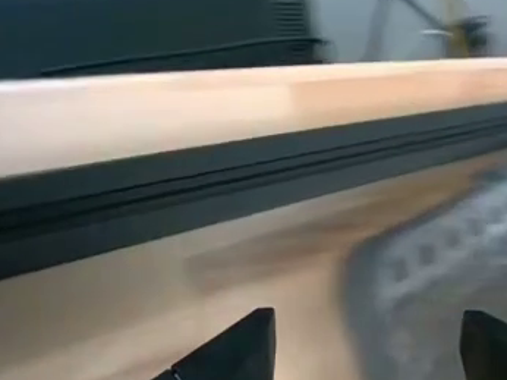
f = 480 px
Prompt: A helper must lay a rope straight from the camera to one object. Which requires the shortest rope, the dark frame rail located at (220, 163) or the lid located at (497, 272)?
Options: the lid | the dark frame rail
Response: the dark frame rail

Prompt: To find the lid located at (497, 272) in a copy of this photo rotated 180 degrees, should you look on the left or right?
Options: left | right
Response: left

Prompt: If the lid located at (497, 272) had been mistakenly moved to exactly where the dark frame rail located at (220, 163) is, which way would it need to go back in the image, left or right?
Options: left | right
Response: right

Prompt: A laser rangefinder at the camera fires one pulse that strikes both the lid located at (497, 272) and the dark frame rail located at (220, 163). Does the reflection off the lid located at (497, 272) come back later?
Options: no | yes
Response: yes

